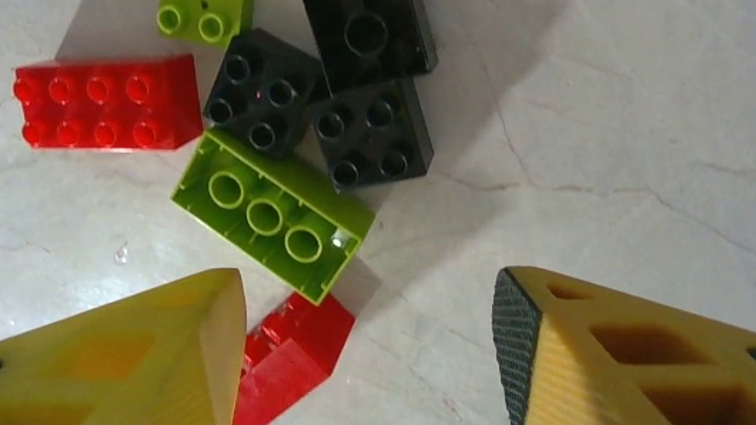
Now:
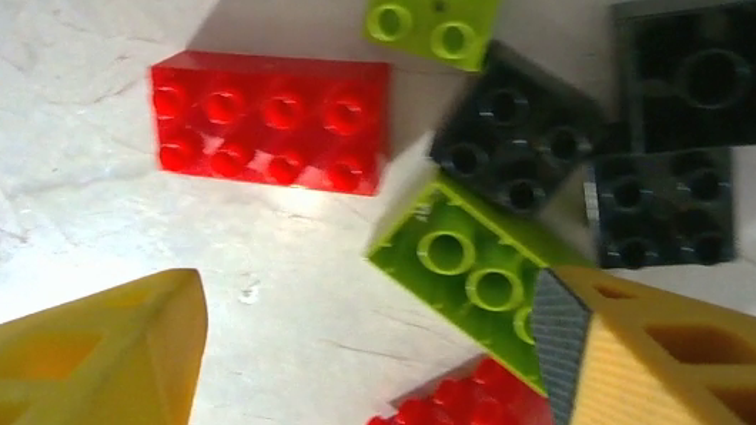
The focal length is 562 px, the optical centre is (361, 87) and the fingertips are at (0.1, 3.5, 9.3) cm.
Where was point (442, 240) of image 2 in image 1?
[223, 180]
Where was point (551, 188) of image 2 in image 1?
[284, 129]
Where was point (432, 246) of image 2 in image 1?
[215, 185]
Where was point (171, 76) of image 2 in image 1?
[28, 73]
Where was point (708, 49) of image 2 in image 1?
[357, 13]
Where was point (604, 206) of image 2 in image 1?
[319, 138]
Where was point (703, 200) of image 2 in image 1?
[380, 125]
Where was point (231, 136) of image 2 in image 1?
[71, 114]
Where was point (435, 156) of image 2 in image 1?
[206, 113]
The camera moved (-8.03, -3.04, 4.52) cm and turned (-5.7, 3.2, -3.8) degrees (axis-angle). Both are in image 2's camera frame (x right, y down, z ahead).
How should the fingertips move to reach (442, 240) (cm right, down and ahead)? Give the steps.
Match in image 1: (223, 180)
Lens distortion: small
Without the rotation = (223, 180) rotated by (5.7, -3.2, 3.8) degrees = (187, 114)
Disparity in x = 187 - 442 = -255 px
Pixels from centre = 187 - 361 = -174 px
Depth = (focal length * move right - pixels from centre * move ahead) / disparity = (562 * (-8.03) - (-174) * 4.52) / (-255) = (-4512.86 - (-786.48)) / (-255) = -3726.38 / (-255) = 14.6 cm
Right of the camera = (x - centre x) * depth / focal length = (442 - 361) * 14.6 / 562 = 2.1 cm
Down from the camera = (y - centre y) * depth / focal length = (240 - 87) * 14.6 / 562 = 4.0 cm
Offset = (right, down, depth) - fingertips = (2.1, 4.0, 14.6) - (0.1, 3.5, 9.3) = (2.0, 0.5, 5.3) cm
Would closing now pinch that exact spot? no
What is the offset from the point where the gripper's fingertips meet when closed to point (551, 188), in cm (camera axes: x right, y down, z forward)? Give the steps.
Match in image 1: (284, 129)
Lens distortion: small
Without the rotation = (284, 129) rotated by (5.7, -3.2, 3.8) degrees = (251, 67)
Disparity in x = 251 - 551 = -300 px
Pixels from centre = 251 - 361 = -110 px
Depth = (focal length * move right - pixels from centre * move ahead) / disparity = (562 * (-8.03) - (-110) * 4.52) / (-300) = (-4512.86 - (-497.2)) / (-300) = -4015.66 / (-300) = 13.4 cm
Right of the camera = (x - centre x) * depth / focal length = (551 - 361) * 13.4 / 562 = 4.5 cm
Down from the camera = (y - centre y) * depth / focal length = (188 - 87) * 13.4 / 562 = 2.4 cm
Offset = (right, down, depth) - fingertips = (4.5, 2.4, 13.4) - (0.1, 3.5, 9.3) = (4.4, -1.1, 4.1) cm
Would closing now pinch that exact spot? no
